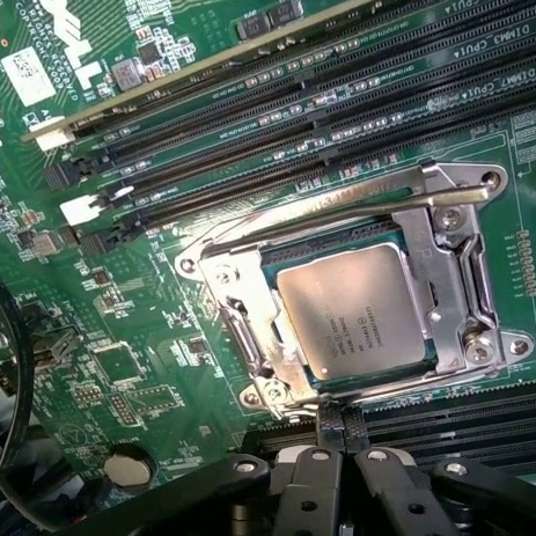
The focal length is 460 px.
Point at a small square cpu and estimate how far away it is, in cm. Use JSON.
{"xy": [353, 328], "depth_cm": 14.2}
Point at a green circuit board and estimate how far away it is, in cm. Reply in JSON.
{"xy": [140, 346], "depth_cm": 16.7}
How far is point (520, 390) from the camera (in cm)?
15.2
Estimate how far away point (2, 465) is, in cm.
15.4
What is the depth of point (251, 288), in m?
0.143
